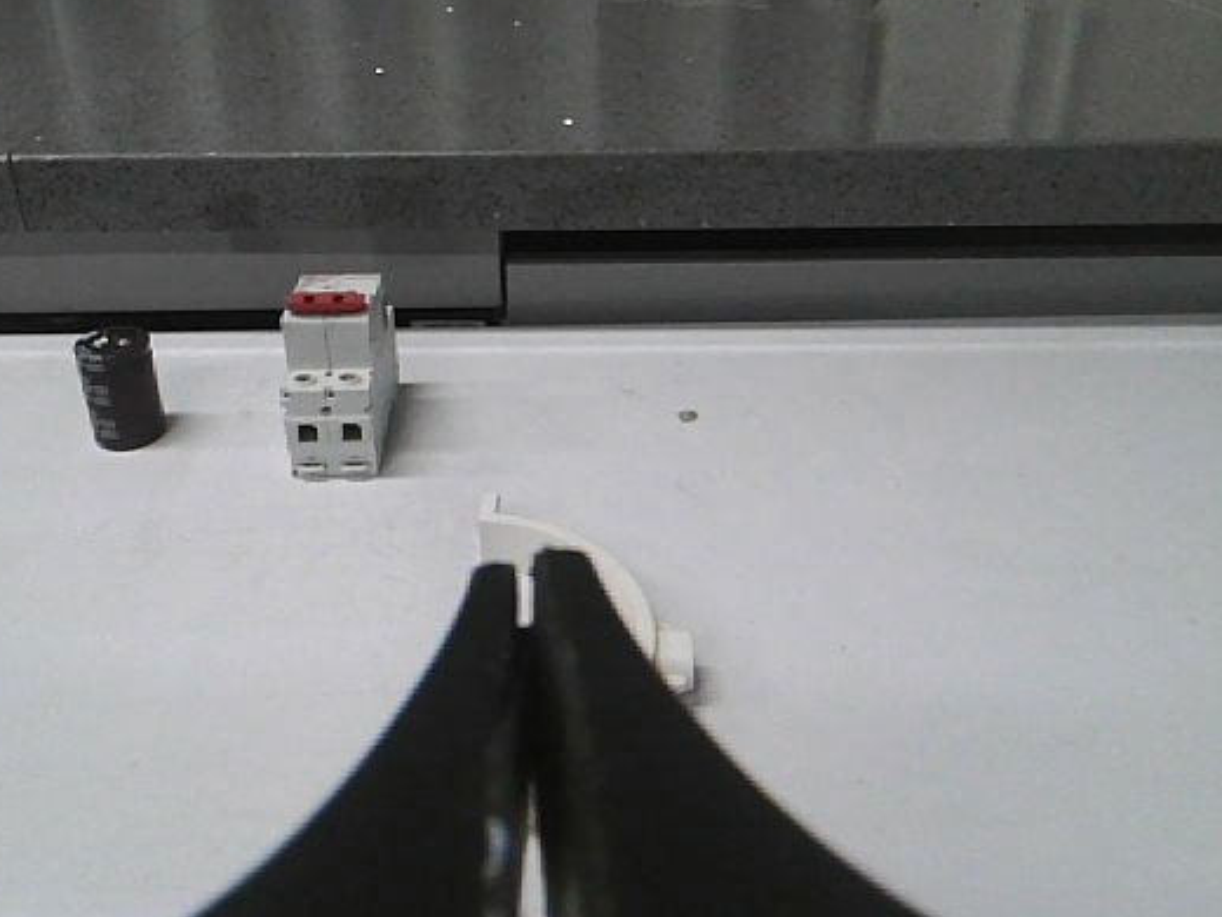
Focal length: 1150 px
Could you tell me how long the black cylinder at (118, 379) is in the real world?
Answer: Approximately 5.2 cm
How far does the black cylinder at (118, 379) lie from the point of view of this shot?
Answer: Approximately 48.2 cm
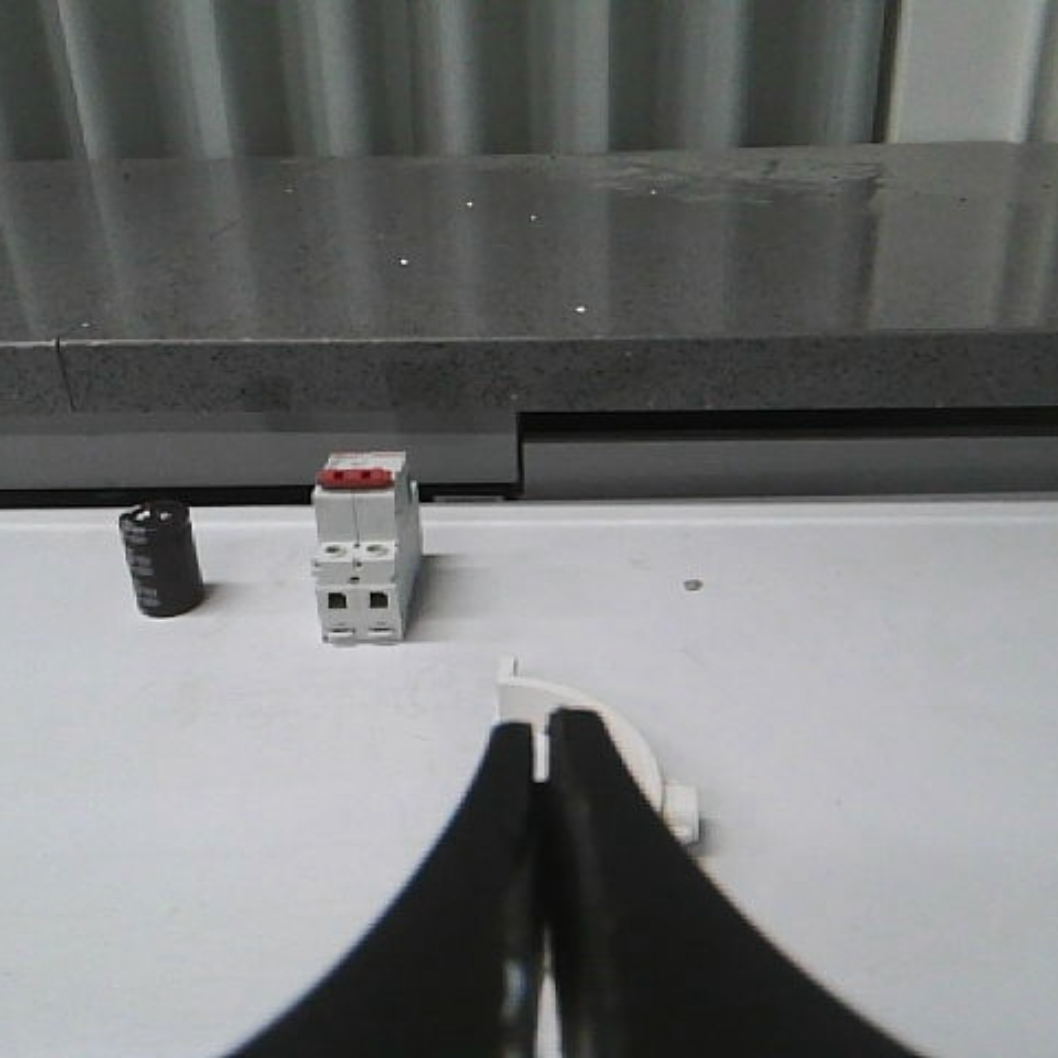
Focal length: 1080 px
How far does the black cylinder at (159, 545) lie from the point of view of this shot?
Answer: Approximately 48.1 cm
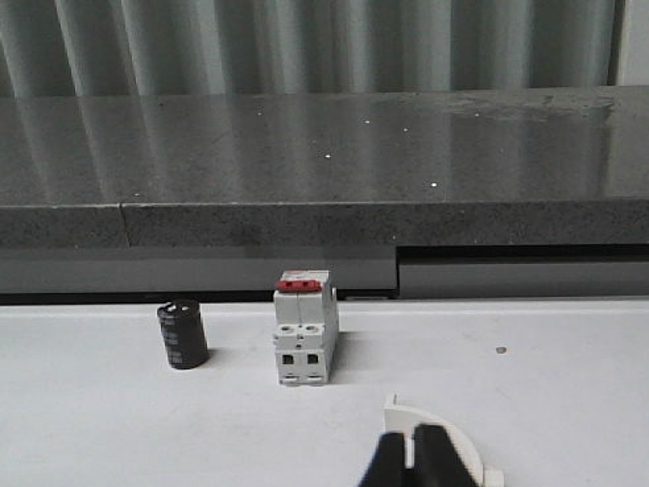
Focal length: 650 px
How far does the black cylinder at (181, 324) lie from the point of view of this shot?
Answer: Approximately 48.1 cm
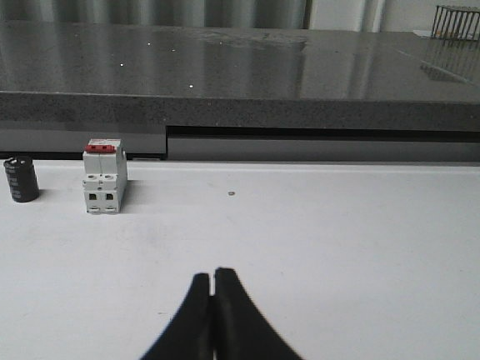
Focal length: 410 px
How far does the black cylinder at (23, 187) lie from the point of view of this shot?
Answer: Approximately 46.7 cm
